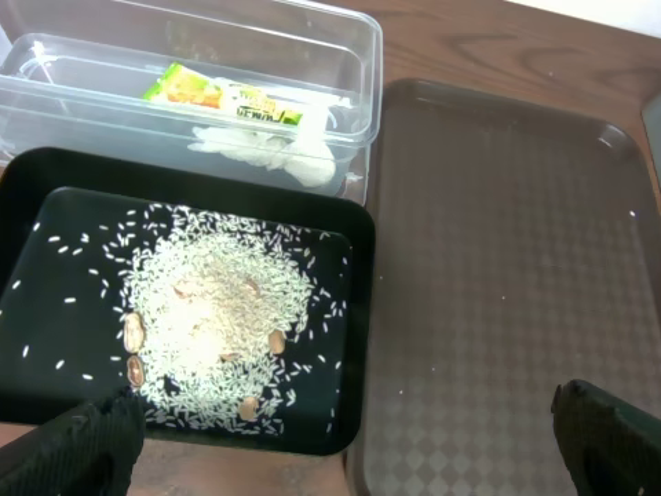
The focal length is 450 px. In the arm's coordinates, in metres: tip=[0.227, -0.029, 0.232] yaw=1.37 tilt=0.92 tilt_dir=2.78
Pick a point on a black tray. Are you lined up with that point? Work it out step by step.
Black tray: pixel (58, 181)
Where the gripper would land if it went straight down: (270, 443)
Gap right in the picture ≈ -0.181 m
Gap up in the picture ≈ 0.186 m
Picture right, in the arm's axes = (cos(yaw), sin(yaw)) = (cos(1.37), sin(1.37)) = (0.199, 0.980)
Picture up, in the arm's axes = (-sin(yaw), cos(yaw)) = (-0.980, 0.199)
Move = gap right · picture right + gap up · picture up = -0.181 · (0.199, 0.980) + 0.186 · (-0.980, 0.199) = (-0.218, -0.140) m
Goal = tip + move = (0.227, -0.029) + (-0.218, -0.140) = (0.009, -0.169) m
Distance to move = √((-0.218)² + (-0.140)²) = 0.259 m
Lined up (within 0.02 m)? 0.259 ≥ 0.02, so no
